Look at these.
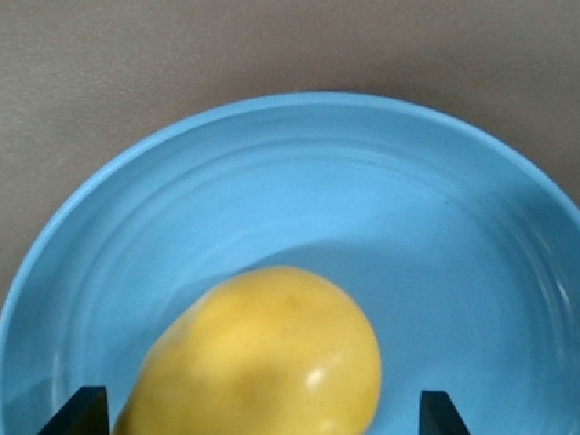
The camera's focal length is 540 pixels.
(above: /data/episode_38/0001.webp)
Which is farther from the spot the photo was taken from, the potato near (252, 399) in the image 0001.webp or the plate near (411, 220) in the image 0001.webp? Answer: the plate
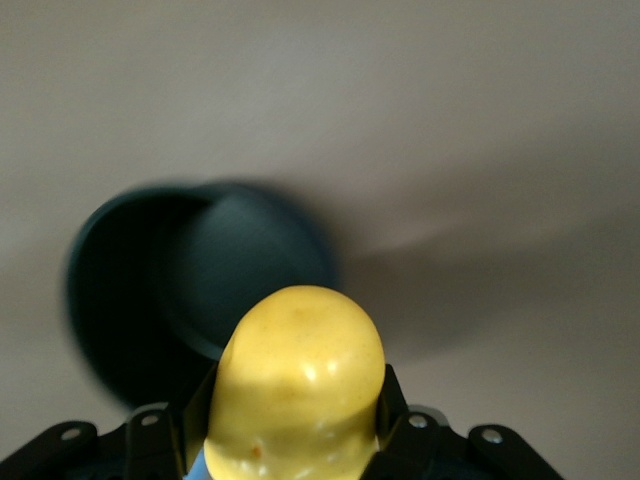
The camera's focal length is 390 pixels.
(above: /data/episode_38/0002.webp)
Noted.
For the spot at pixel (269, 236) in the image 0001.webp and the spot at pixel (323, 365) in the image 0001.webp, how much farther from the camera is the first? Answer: 0.031 m
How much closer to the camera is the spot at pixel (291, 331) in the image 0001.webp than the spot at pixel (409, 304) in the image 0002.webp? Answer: 0.146 m
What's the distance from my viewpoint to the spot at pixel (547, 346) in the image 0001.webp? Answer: 0.179 m
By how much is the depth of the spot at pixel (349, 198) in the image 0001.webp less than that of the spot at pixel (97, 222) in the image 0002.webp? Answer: 0.049 m
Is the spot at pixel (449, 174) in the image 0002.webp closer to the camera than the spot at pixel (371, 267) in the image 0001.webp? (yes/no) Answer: no
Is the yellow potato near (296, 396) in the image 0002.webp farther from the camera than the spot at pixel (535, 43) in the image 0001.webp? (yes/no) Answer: no
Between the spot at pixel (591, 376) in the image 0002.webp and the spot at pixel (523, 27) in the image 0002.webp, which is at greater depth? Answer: the spot at pixel (591, 376) in the image 0002.webp
